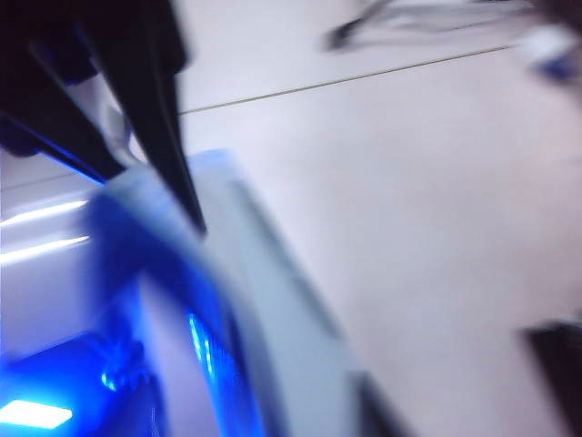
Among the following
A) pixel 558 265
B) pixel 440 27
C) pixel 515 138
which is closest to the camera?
pixel 558 265

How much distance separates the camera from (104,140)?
0.389ft

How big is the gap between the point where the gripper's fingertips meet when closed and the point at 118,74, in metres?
0.092

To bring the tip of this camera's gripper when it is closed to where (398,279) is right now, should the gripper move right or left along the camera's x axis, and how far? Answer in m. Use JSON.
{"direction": "right", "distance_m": 0.109}

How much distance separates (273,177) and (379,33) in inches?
9.65

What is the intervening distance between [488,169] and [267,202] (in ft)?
0.819

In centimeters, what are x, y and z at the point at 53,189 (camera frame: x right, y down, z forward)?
(-23.2, -2.6, 39.7)

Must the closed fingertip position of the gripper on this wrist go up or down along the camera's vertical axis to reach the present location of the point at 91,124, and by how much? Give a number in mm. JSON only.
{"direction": "up", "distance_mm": 64}

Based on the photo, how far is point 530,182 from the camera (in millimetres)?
462

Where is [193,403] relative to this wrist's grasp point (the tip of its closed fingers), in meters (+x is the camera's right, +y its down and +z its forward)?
(-0.075, 0.116, 0.245)

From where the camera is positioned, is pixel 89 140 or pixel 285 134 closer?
pixel 89 140

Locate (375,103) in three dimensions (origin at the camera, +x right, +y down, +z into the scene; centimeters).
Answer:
(9.1, -13.2, 47.9)

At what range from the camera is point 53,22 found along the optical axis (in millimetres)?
126

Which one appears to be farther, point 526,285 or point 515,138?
point 515,138

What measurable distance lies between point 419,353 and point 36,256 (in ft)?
1.170

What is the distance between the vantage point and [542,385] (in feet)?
1.246

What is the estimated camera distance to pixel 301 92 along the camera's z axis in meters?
0.475

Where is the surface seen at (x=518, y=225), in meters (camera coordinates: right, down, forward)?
(0.236, 0.009, 0.440)

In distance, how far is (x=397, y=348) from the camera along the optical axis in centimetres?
37.8

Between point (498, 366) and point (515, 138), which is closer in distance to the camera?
point (498, 366)

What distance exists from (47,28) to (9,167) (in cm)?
34.2

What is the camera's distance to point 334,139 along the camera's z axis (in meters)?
0.455

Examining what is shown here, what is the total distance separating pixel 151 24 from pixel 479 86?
18.76 inches

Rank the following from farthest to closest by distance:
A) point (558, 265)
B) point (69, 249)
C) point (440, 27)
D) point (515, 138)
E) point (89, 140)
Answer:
point (440, 27) → point (515, 138) → point (558, 265) → point (69, 249) → point (89, 140)

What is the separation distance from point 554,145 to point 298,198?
0.311 m

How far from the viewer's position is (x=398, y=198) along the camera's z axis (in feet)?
1.434

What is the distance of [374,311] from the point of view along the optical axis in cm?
38.8
